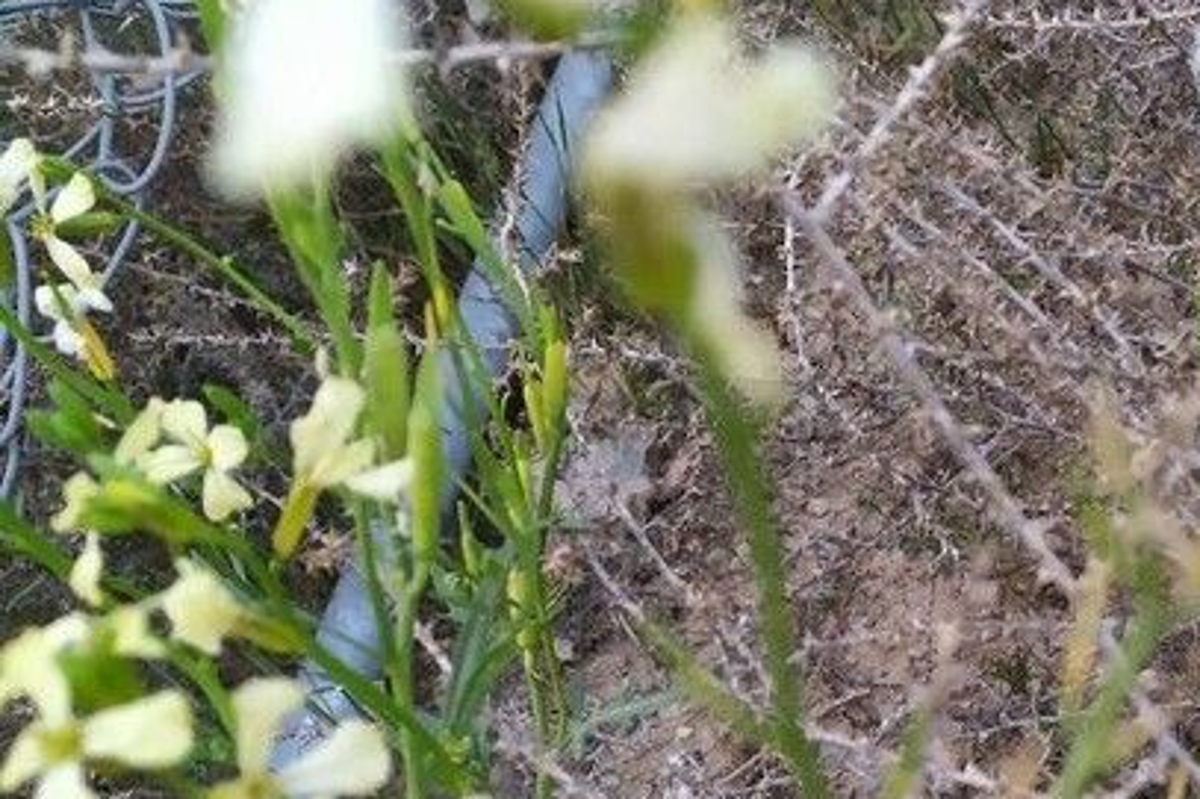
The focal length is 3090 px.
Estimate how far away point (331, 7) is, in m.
0.172
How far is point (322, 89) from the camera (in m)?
0.170
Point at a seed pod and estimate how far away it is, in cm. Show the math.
Position in the image: (426, 458)
Edges: (426, 567), (431, 346)
Size in pixels = √((431 − 426)² + (567 − 346)²) = 221 px
Real size ≈ 1.9 cm
Depth = focal length × real size / size in pixels = 3090 × 1.9 / 221 = 26.6 cm
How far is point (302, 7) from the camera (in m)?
0.173
